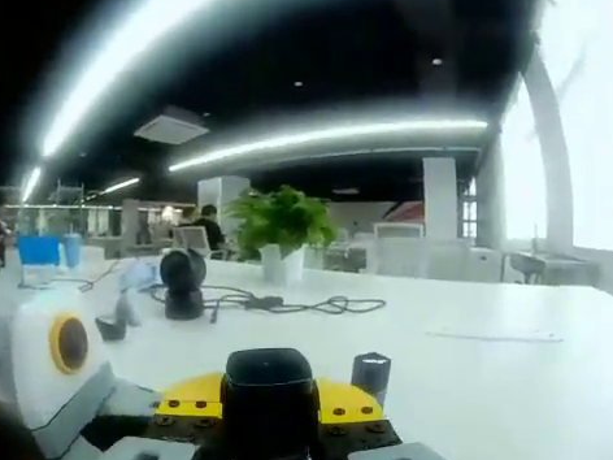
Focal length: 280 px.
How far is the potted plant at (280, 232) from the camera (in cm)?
86.1
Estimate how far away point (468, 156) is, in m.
4.149
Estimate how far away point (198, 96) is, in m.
2.944
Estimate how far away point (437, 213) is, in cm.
440.8
